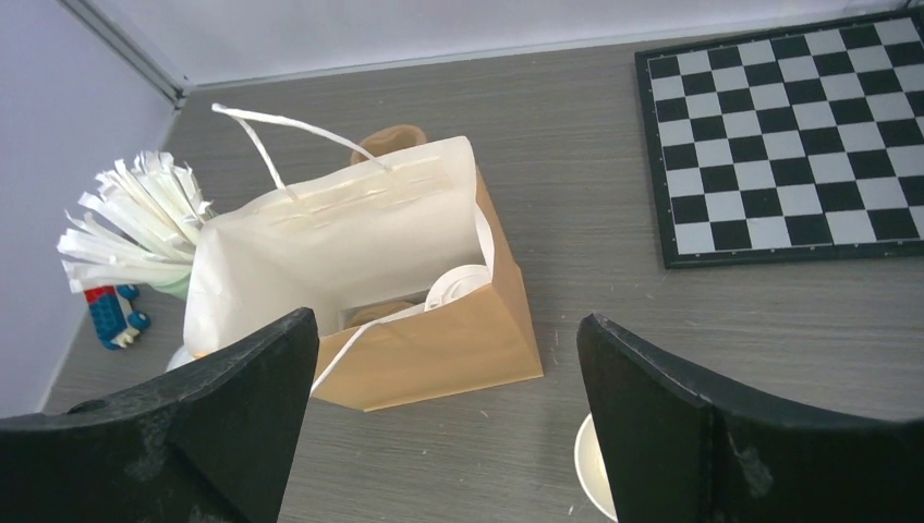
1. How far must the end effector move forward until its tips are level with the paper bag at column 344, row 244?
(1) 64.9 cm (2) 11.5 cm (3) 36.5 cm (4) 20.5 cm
4
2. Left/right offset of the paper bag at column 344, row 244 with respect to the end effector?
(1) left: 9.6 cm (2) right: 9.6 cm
1
